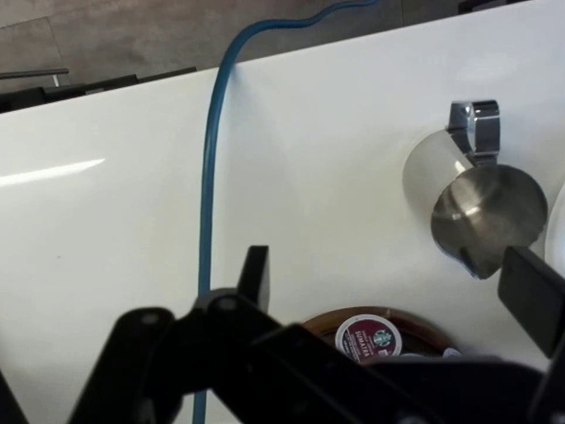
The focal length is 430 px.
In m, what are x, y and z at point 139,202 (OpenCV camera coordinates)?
(-0.122, -0.008, 0.375)

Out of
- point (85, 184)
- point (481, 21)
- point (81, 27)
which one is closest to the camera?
point (481, 21)

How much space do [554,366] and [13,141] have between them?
0.411 meters

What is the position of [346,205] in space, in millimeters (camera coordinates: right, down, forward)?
(53, -6, 350)

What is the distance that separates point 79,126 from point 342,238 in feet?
0.766

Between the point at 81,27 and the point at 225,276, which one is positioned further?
the point at 81,27

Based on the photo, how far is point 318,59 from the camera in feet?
1.037

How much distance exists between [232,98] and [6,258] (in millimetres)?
265

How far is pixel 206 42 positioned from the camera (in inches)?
45.64

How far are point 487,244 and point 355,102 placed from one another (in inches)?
5.57

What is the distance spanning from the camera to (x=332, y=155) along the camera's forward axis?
33.8cm

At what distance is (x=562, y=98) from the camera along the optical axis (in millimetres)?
300

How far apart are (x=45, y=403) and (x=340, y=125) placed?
42.7 cm

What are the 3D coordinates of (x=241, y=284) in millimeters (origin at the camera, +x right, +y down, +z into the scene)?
(-12, 22, 129)

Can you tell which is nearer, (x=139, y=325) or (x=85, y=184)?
(x=139, y=325)

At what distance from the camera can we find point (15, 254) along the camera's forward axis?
0.411 metres

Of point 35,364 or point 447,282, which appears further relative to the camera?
point 35,364

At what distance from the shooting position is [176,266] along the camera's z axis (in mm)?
392

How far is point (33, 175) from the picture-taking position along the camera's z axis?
380mm

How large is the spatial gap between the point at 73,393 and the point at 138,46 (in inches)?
38.43

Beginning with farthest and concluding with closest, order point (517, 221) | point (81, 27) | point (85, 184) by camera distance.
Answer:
point (81, 27)
point (85, 184)
point (517, 221)

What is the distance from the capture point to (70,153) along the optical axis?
36.9 cm

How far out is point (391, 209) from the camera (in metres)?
0.346
